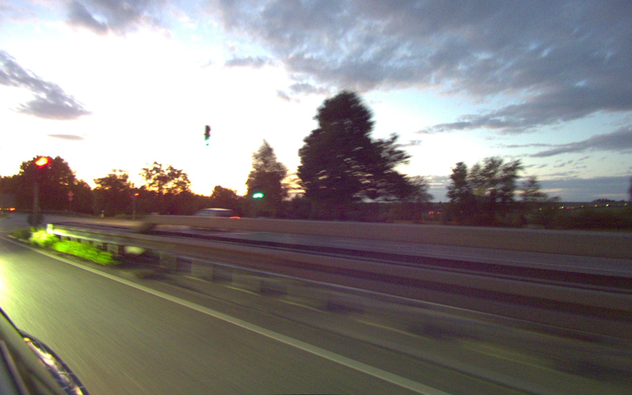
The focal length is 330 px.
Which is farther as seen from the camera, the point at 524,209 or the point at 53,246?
the point at 524,209

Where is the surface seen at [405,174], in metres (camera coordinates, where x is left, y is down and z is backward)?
(-7.58, -1.68, -26.49)

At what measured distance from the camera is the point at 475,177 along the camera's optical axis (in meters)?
67.2

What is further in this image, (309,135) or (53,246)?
(309,135)

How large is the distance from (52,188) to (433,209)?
80424 millimetres

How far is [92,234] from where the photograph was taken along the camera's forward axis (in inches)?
357

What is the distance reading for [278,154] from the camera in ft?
97.1

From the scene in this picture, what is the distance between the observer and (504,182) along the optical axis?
62592mm

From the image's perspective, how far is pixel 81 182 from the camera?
71874mm

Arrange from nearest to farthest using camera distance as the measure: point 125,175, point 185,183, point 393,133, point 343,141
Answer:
1. point 343,141
2. point 393,133
3. point 125,175
4. point 185,183

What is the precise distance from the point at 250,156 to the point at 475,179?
5450 centimetres

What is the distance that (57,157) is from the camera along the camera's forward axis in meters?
74.4

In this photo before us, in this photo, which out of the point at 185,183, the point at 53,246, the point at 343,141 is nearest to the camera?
the point at 53,246

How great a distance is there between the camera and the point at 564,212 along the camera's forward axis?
63.0 meters

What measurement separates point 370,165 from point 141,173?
61007 millimetres

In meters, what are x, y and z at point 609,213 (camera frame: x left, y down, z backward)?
(-53.42, 2.99, -58.78)

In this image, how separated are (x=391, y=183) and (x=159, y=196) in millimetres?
57081

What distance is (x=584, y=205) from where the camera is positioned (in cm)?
6039

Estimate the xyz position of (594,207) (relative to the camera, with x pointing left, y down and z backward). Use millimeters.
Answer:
(-51457, 2014, -59546)

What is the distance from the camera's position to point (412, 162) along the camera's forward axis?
2713cm

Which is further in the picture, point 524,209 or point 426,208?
point 426,208

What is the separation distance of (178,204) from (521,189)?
231 ft

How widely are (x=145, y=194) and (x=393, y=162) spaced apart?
184 feet
